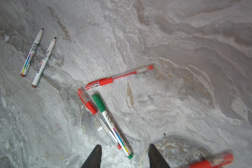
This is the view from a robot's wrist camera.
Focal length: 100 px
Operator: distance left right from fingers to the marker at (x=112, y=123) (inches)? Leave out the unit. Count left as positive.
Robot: +0.9
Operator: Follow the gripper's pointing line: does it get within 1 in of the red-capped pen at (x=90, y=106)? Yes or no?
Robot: No
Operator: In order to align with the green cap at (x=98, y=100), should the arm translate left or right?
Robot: left
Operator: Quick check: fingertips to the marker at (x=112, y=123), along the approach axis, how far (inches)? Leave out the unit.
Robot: 3.9
